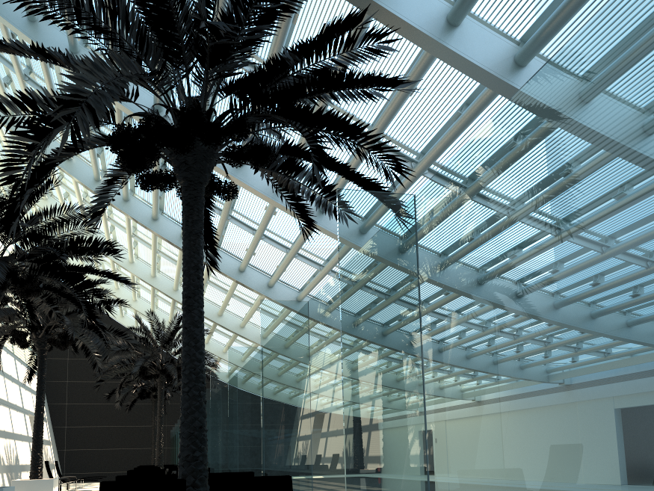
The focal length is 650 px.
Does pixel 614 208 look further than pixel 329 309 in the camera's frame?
No

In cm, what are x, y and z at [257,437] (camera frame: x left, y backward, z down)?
(99, -895, 271)

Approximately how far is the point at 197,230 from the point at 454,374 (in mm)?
4457

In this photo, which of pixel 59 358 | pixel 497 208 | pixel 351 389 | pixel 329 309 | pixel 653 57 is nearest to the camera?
pixel 653 57

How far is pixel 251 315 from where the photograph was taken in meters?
22.9

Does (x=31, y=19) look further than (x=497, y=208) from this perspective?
Yes

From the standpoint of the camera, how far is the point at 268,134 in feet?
30.0

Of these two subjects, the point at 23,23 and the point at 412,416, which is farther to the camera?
the point at 23,23

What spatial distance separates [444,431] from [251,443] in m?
5.93

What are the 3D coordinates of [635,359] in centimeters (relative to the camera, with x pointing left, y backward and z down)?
(-105, -219, 39)

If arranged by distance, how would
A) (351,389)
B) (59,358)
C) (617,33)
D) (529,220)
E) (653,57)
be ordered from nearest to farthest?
(653,57) < (617,33) < (529,220) < (351,389) < (59,358)

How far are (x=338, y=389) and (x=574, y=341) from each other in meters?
3.25

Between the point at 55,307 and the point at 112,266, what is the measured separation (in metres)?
12.9

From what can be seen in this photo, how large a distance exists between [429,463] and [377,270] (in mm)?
1195

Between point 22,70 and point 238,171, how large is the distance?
638 centimetres

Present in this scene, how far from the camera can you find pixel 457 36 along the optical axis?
8.33 metres

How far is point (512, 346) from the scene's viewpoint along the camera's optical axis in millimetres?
2936

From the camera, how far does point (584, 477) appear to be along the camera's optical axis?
2354 millimetres

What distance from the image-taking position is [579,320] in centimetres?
250

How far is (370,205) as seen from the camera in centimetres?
411

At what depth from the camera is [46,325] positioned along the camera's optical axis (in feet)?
54.4

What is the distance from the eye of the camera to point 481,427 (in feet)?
10.2

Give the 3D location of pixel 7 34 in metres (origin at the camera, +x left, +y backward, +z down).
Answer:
(6.80, -14.79, -4.43)
